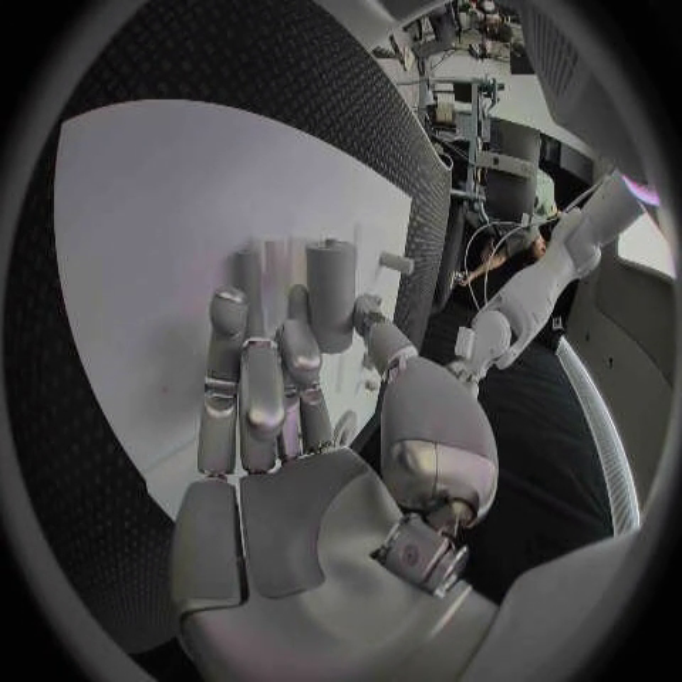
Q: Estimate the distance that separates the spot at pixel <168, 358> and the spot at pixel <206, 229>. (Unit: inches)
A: 2.5
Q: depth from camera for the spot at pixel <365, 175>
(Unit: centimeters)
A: 17.2
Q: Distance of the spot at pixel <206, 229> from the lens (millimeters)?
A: 85
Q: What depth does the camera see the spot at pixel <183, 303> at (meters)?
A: 0.087
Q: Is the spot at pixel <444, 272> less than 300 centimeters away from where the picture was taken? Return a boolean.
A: True
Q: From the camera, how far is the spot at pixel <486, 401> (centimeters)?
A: 100.8
